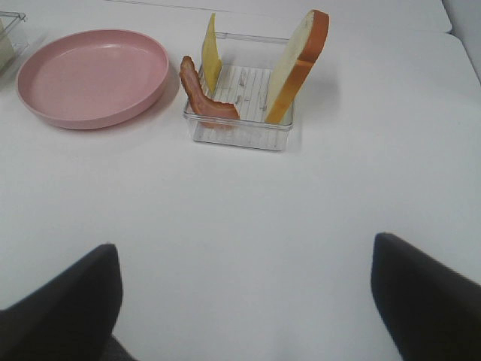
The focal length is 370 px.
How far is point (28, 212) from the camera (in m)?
0.411
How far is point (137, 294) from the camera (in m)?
0.354
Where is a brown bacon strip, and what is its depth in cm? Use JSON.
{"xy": [203, 105], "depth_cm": 46.5}
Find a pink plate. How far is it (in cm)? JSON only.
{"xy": [92, 79], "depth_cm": 55.0}
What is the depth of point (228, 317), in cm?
34.1
